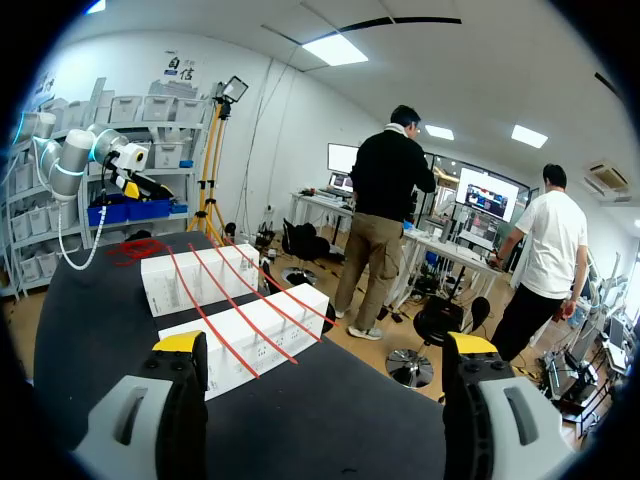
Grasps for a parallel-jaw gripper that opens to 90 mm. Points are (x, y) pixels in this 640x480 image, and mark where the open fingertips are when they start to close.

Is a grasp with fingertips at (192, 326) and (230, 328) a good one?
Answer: No

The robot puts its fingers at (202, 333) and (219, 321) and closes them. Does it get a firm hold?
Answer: Yes

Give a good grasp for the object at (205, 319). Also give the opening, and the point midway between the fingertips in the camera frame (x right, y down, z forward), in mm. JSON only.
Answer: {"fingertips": [[196, 337], [225, 318]], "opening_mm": 53, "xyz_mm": [-148, 108, 230]}

